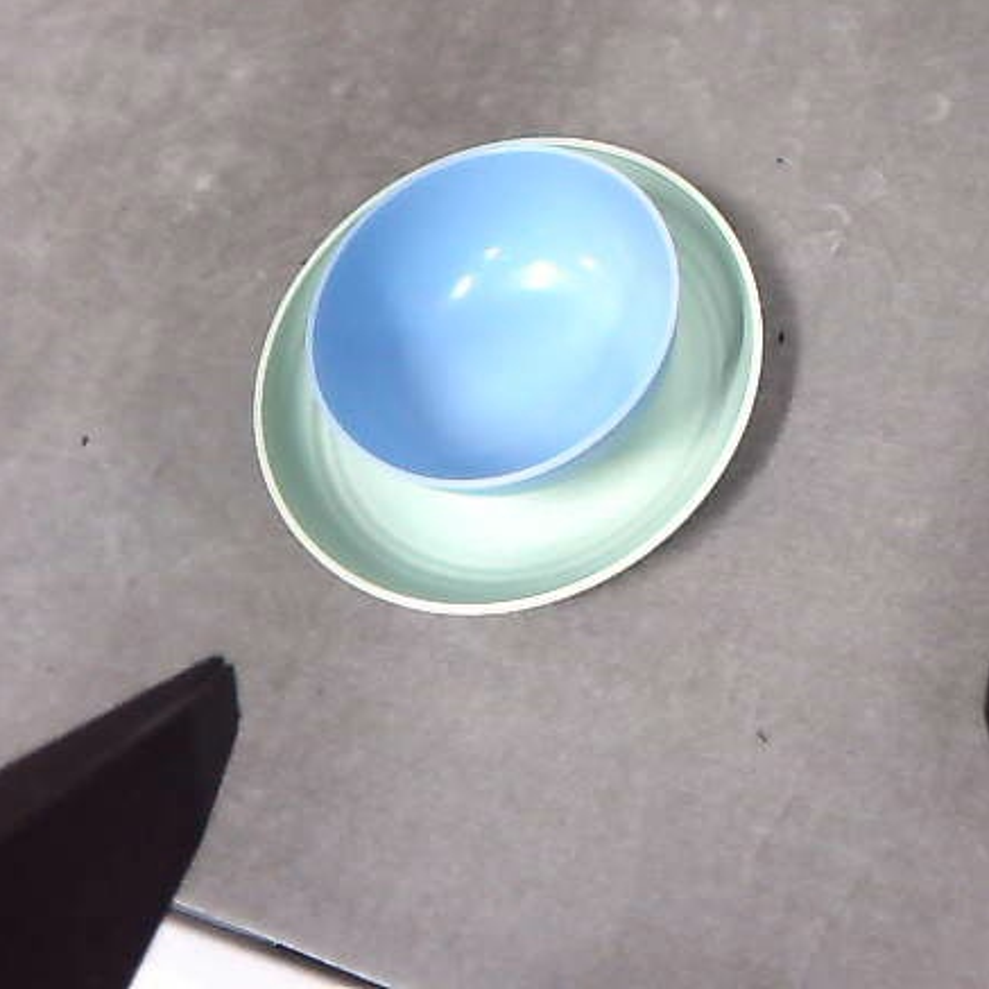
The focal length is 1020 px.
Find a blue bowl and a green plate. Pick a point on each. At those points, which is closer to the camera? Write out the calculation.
Blue bowl: at (494, 311), depth ≈ 42.0 cm
Green plate: at (526, 546), depth ≈ 37.5 cm
Comparison: 37.5 < 42.0
Closer: green plate
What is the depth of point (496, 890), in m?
0.34
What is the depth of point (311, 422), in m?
0.41
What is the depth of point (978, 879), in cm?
30.6
